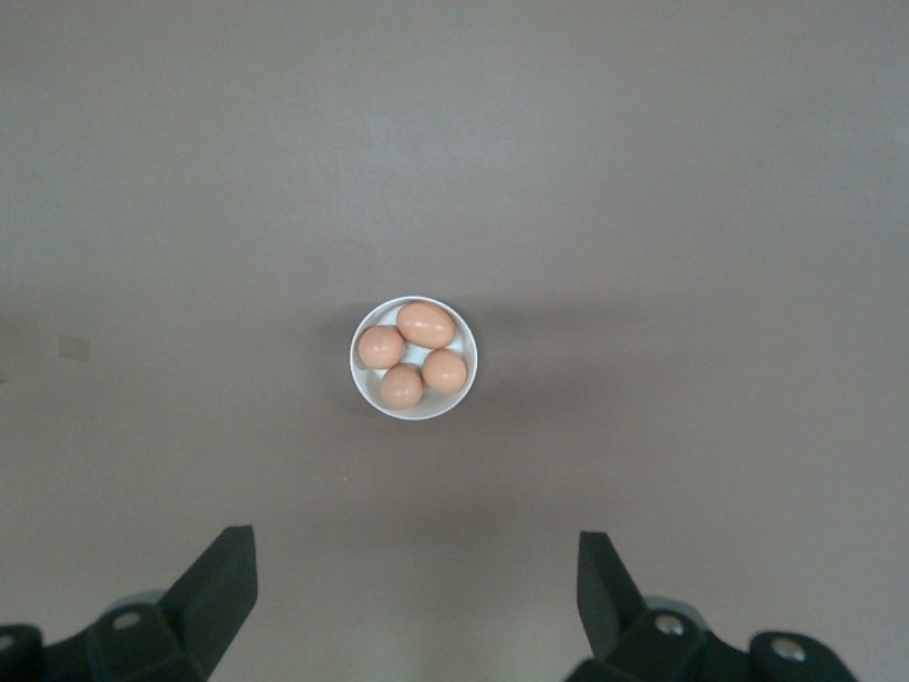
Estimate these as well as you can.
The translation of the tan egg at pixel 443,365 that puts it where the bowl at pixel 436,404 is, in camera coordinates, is 0.3 inches left, 1.5 inches down and 0.6 inches forward.
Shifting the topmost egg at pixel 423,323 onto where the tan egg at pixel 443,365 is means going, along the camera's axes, 0.7 inches right, 1.6 inches down and 0.1 inches forward.
